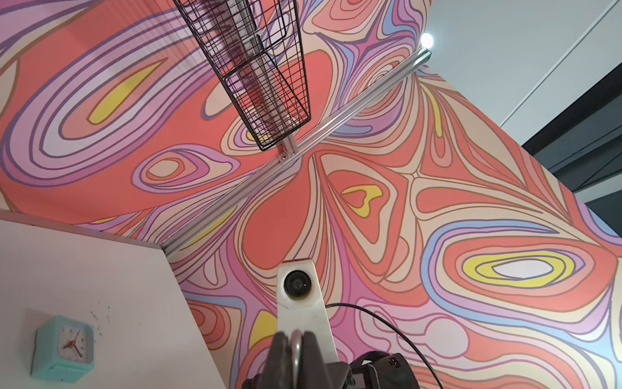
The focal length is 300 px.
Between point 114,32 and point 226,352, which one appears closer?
point 114,32

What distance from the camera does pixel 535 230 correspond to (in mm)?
757

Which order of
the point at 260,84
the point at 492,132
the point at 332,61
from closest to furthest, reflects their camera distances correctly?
1. the point at 260,84
2. the point at 332,61
3. the point at 492,132

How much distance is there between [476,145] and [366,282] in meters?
0.456

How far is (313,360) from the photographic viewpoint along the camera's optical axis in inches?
3.20

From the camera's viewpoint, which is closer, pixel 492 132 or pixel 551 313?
pixel 551 313

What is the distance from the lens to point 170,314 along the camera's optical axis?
0.653 metres

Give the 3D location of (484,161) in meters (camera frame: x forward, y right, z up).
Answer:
(0.819, 0.456, 0.083)

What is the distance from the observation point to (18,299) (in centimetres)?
36.5

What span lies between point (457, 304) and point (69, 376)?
0.747 m

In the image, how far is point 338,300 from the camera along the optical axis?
771mm

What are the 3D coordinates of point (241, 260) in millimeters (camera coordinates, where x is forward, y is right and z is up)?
(832, -198, -173)

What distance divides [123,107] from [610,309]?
1.048 meters

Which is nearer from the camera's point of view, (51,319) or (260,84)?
(51,319)

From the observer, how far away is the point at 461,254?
0.763 m

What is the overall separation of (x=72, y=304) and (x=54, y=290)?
0.033 m

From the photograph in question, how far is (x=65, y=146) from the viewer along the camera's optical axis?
43.4 centimetres

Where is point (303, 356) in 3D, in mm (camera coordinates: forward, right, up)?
(83, -3, -41)

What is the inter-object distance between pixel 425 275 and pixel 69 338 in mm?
709

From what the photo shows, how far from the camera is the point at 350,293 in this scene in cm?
77.1

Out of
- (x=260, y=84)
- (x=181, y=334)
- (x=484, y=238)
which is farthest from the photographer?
(x=484, y=238)

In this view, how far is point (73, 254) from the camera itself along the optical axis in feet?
1.620

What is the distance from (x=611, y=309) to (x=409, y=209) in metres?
0.451
